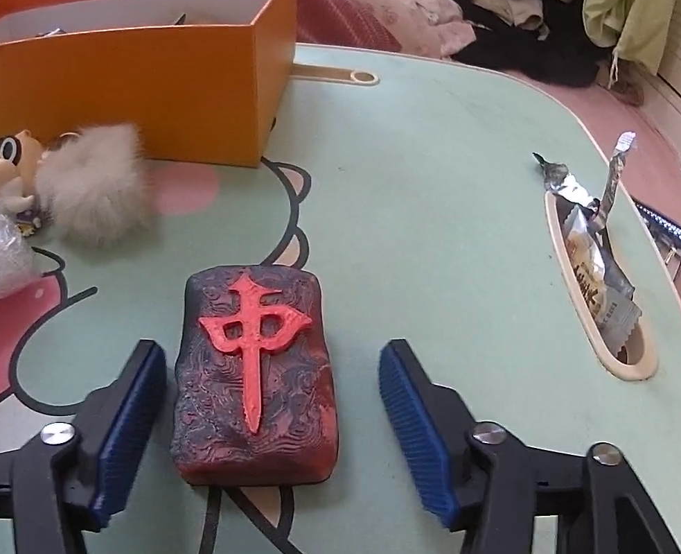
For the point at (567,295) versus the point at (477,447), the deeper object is the point at (567,295).
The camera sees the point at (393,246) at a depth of 164 mm.
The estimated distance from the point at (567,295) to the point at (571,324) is 14 mm.
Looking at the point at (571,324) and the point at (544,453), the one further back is the point at (571,324).
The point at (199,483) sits 96 mm from the camera.
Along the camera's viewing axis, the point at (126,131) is 146 mm out.
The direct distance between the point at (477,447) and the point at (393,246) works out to 98 mm.
